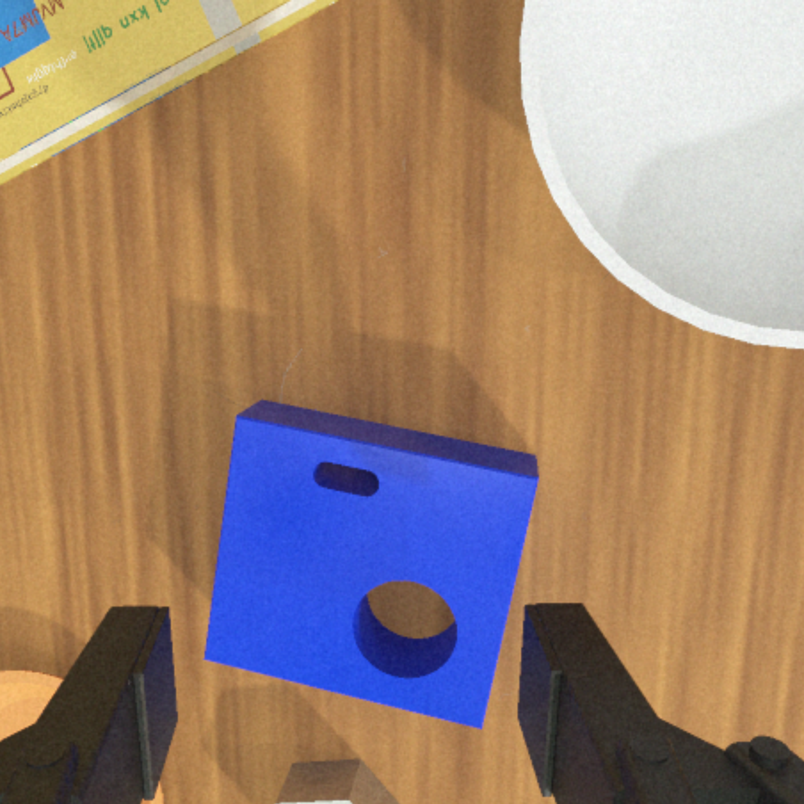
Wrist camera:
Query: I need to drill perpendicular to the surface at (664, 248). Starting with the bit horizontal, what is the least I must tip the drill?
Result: 37 degrees
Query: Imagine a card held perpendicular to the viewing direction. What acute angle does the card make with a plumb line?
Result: 77 degrees
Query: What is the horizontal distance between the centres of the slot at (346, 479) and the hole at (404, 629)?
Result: 4 cm
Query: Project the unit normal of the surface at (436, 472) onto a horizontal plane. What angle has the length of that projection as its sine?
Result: 0 degrees
